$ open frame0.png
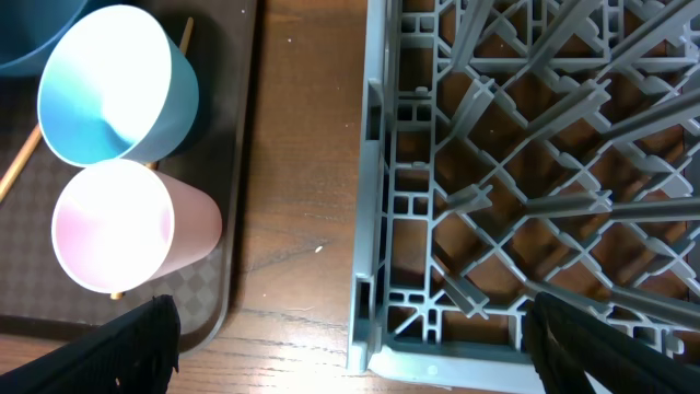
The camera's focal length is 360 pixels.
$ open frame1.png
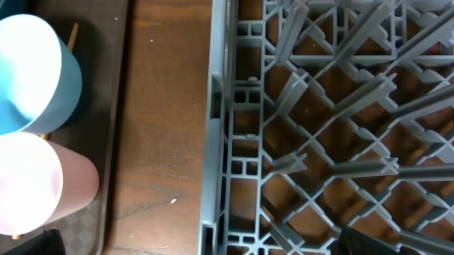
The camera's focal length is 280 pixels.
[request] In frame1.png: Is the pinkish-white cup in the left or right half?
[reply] left
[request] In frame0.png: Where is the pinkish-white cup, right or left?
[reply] left
